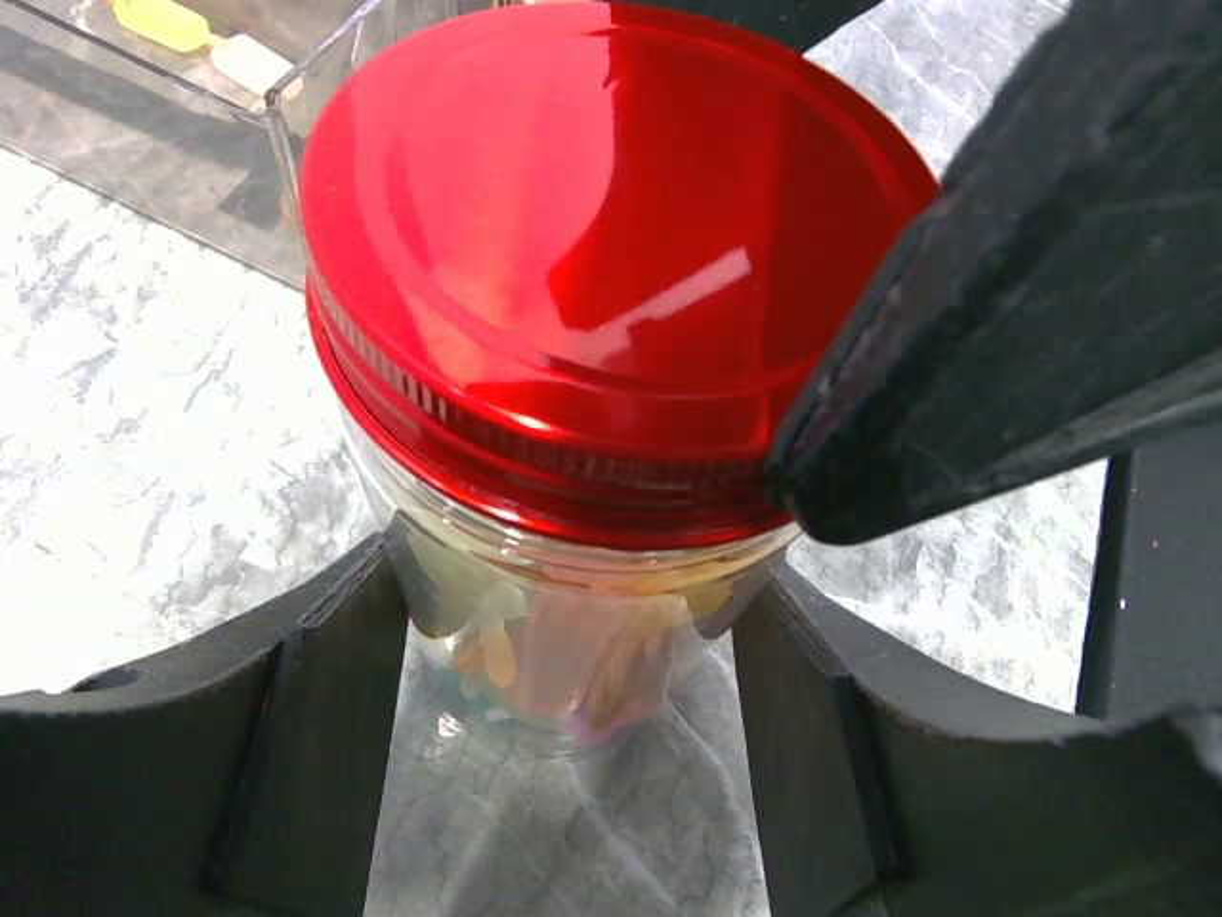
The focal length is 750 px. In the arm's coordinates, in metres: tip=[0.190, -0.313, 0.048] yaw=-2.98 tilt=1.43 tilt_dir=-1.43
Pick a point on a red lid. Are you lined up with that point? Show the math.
Red lid: pixel (600, 224)
Going straight down, the gripper lands at: (578, 552)
Offset right in the image: about -0.011 m, ignoring height (the point only appears right of the landing spot because of the viewpoint)
Offset up in the image: about -0.010 m, ignoring height (the point only appears above the landing spot because of the viewpoint)
Image right, in the arm's axes = (cos(yaw), sin(yaw)) = (cos(-2.98), sin(-2.98)) = (-0.987, -0.161)
Image up, in the arm's axes = (-sin(yaw), cos(yaw)) = (0.161, -0.987)
Move = offset right * image right + offset up * image up = -0.011 * (-0.987, -0.161) + (-0.010) * (0.161, -0.987) = (0.009, 0.012) m
Goal = tip + move = (0.190, -0.313) + (0.009, 0.012) = (0.199, -0.301) m
Distance to move = sqrt(0.009^2 + 0.012^2) = 0.015 m
Lined up (within 0.02 m)? 0.015 < 0.02, so yes
